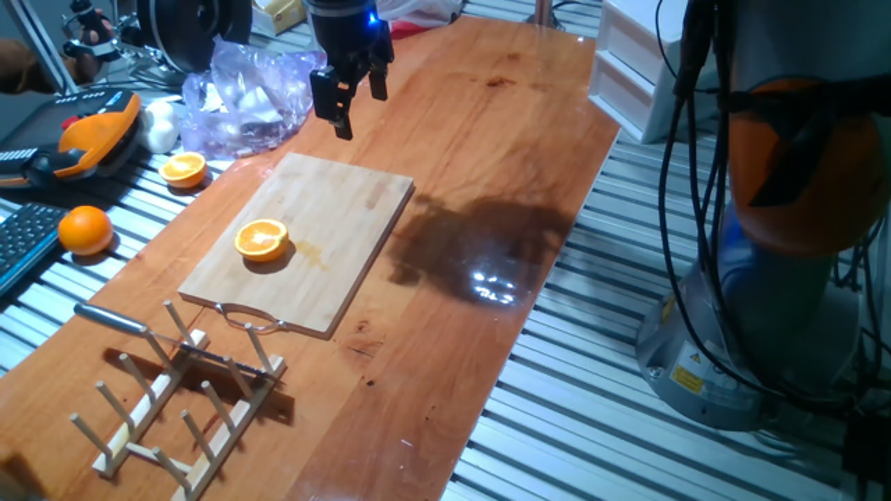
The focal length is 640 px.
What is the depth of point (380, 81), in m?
0.84
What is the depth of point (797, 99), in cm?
46.8
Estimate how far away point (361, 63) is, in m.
0.76
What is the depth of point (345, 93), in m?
0.77
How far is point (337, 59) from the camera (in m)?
0.74
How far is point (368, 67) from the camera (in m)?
0.79
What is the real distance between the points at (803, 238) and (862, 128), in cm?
9.0
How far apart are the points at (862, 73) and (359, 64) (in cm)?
51.0
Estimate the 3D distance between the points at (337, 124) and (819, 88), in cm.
52.0
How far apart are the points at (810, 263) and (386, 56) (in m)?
0.56
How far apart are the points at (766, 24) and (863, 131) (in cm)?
10.4
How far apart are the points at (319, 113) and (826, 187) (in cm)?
53.2
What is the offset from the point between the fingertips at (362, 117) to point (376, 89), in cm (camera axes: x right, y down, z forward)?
1.7, -4.0, 1.5
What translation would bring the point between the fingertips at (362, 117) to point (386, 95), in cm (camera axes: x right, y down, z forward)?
3.0, -3.3, 1.5
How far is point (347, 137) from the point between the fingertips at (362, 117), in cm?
4.9
